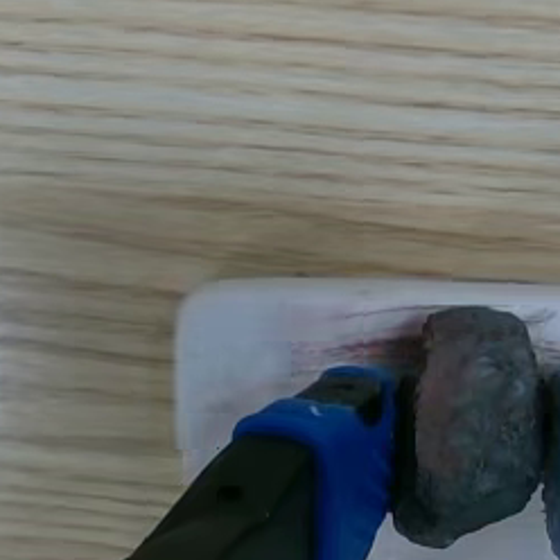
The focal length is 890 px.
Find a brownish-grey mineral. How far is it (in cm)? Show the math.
Position in the image: (470, 461)
Edges: (406, 424), (543, 433)
Span in pixels = √((543 - 406)² + (433 - 424)²) = 137 px
True span ≈ 1.9 cm
Distance from the camera = focal length × true span / span in pixels = 890 × 1.9 / 137 = 12.3 cm
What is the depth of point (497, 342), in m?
0.124
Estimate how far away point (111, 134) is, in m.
0.116
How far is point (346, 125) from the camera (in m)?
0.116
